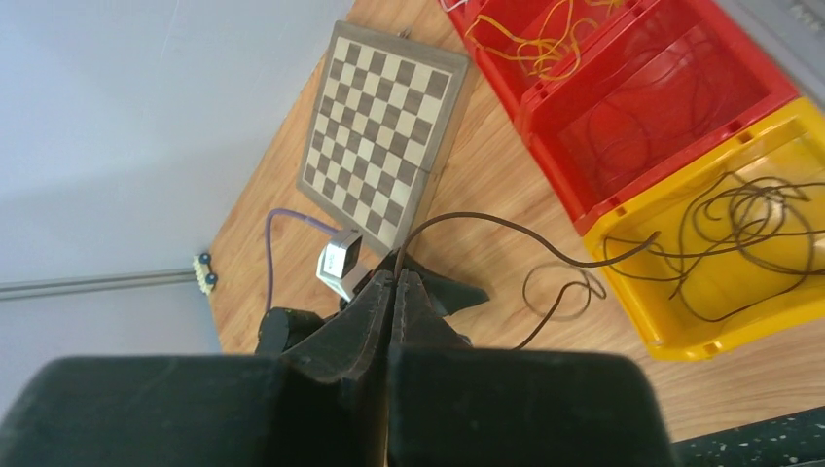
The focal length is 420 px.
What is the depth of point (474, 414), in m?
0.03
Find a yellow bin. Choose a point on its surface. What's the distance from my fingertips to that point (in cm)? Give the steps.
Where the fingertips would meet: at (391, 281), depth: about 14.9 cm
Yellow bin: at (705, 304), depth: about 34.7 cm
Ahead = object depth - fingertip depth = 34.7 - 14.9 = 19.8 cm
Right of the fingertips: about 25.6 cm
Down from the fingertips: about 4.3 cm
Total distance = sqrt(ahead^2 + right^2 + down^2) = sqrt(19.8^2 + 25.6^2 + 4.3^2) = 32.6 cm
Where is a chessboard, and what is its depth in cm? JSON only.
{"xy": [393, 89], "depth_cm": 57.1}
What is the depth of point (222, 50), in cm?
64.3
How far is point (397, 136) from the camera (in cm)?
56.9
